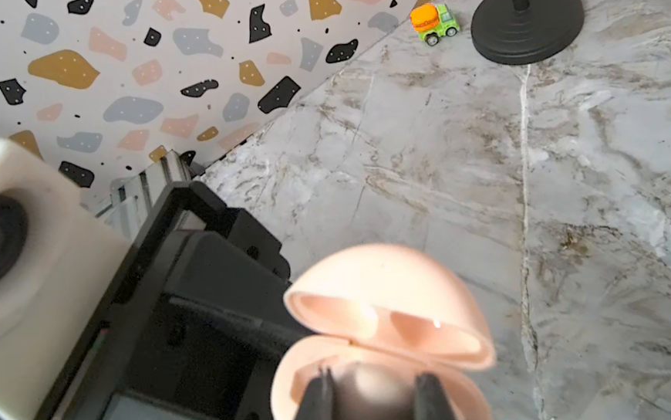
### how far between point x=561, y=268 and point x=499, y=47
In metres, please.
0.225

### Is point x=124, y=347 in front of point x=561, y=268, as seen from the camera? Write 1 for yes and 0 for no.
1

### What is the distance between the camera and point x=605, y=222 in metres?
0.381

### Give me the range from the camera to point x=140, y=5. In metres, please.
0.546

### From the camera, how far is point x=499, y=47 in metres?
0.497

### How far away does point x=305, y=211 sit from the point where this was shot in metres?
0.516

